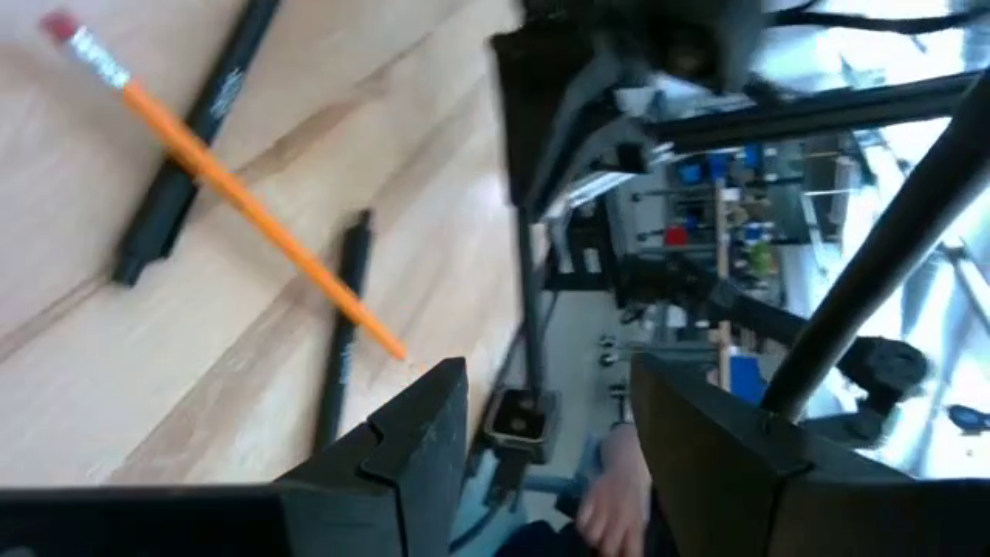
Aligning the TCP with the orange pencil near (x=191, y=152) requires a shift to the left.
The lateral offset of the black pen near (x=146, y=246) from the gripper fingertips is 11 centimetres left.
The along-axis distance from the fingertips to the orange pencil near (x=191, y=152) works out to 6 centimetres.
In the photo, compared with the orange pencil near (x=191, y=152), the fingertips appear lower.
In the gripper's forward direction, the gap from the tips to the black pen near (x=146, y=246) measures 5 centimetres.
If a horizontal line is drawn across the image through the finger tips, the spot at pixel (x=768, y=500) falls below it.
